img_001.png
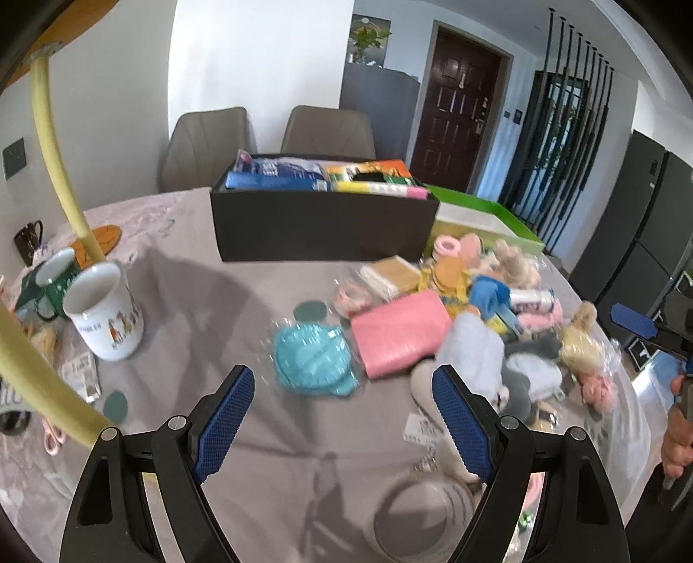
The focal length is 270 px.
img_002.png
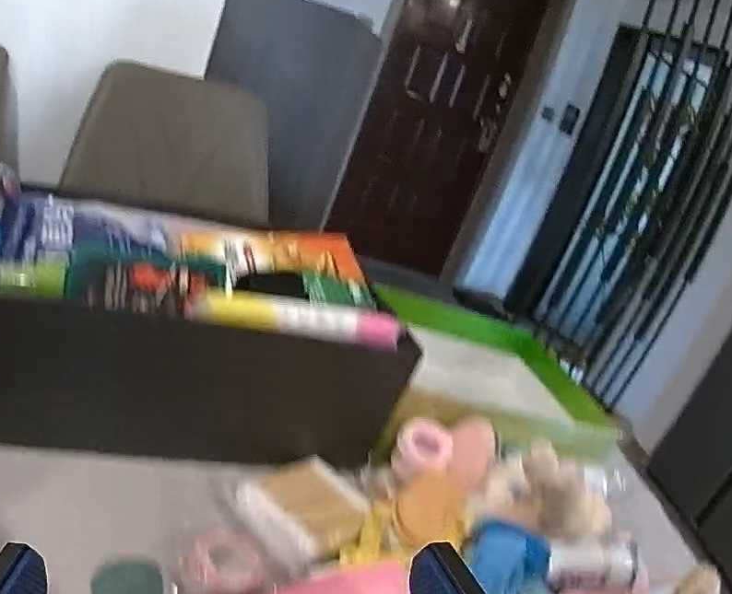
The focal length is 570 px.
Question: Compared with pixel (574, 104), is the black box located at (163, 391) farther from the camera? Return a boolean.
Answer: False

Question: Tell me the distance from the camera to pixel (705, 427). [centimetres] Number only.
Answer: 230.5

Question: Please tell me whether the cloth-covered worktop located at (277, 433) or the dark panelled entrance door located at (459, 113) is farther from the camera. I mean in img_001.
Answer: dark panelled entrance door

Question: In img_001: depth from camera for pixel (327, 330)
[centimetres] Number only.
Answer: 27.6

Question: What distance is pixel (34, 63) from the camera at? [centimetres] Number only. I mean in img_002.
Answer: 108.6

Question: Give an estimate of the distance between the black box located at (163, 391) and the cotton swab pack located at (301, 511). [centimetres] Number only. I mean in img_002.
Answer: 11.3

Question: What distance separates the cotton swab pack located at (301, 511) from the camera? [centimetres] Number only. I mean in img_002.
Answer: 33.0

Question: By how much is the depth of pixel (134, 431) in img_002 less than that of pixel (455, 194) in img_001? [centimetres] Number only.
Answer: 22.8

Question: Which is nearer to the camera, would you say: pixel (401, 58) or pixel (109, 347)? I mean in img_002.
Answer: pixel (109, 347)

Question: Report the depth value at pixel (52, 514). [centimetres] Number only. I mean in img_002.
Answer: 26.8

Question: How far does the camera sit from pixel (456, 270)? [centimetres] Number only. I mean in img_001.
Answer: 34.1

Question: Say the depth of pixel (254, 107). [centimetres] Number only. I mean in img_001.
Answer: 108.5

